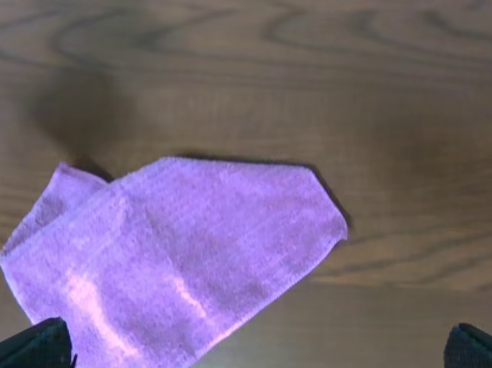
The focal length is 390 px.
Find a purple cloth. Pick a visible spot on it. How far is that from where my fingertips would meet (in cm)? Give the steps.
Where the fingertips would meet: at (253, 353), depth ≈ 9.5 cm
Purple cloth: at (151, 255), depth ≈ 33.3 cm
Ahead = object depth - fingertip depth = 33.3 - 9.5 = 23.8 cm
Right of the fingertips ≈ -8.9 cm
Down from the fingertips ≈ 0.3 cm
Straight-line distance = √(ahead² + right² + down²) = √(23.8² + (-8.9)² + 0.3²) = 25.4 cm
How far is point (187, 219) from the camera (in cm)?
34.5
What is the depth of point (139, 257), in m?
0.333
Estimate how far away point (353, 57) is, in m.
0.393
